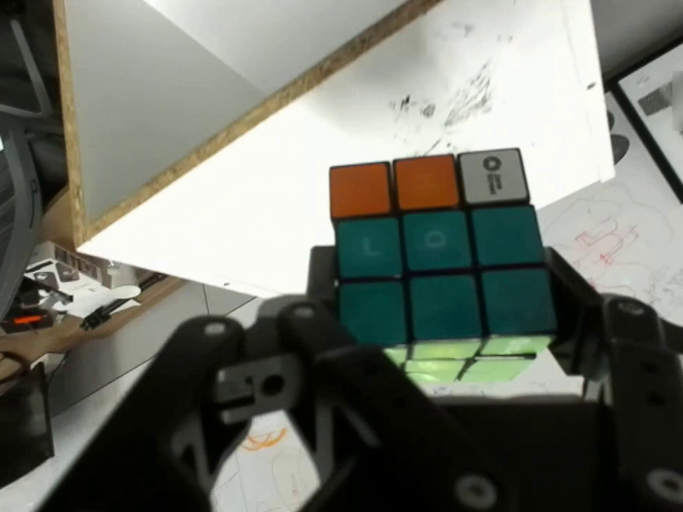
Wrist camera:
Comparing how far the point at (565, 286) and the point at (450, 463) are from the camera, the nearer is the point at (450, 463).
The estimated depth of the point at (448, 358) from the camera is one hundred forty-five millimetres.
Of the point at (506, 418) and the point at (367, 257), the camera is closer to the point at (506, 418).
From where the picture was taken, the point at (365, 349) is about ninety-eight millimetres away.
